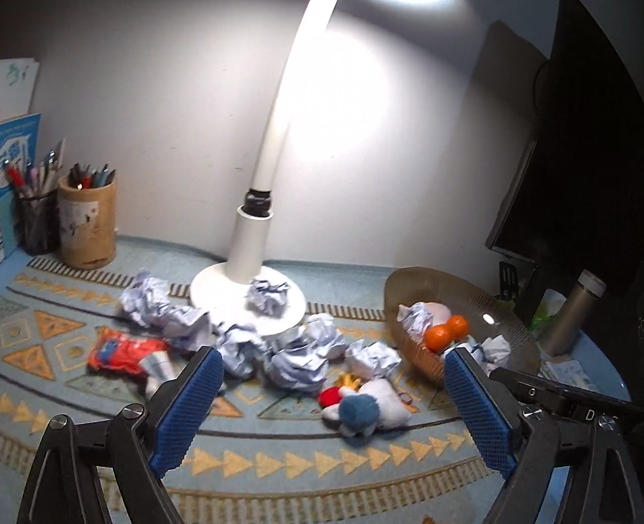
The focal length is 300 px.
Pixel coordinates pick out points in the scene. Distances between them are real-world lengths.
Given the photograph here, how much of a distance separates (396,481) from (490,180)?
1.690 feet

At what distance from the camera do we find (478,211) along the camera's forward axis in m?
0.516

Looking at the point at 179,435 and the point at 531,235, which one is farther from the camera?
the point at 531,235

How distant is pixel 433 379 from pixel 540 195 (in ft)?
1.134

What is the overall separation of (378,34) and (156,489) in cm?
49.4

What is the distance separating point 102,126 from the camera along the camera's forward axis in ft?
1.062

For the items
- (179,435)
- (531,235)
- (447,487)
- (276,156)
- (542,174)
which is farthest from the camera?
(531,235)

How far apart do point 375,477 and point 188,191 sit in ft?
1.433

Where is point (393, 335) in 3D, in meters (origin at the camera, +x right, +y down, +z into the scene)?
(0.089, 0.091, 0.356)

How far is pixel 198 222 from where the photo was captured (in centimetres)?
43.4

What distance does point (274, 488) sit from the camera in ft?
0.629

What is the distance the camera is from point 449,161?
45.7 cm

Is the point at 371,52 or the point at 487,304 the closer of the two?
the point at 371,52

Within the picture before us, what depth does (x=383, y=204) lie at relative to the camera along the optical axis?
0.477 metres

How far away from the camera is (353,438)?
0.847ft

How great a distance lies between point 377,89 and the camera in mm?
381

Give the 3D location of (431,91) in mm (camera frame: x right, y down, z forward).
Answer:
(171, -269, 392)

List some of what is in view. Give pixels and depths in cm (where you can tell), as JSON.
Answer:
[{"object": "monitor", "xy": [591, 162]}, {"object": "patterned mat", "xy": [286, 467], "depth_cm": 21.3}, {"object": "crumpled paper balls", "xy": [295, 366], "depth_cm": 27.6}]
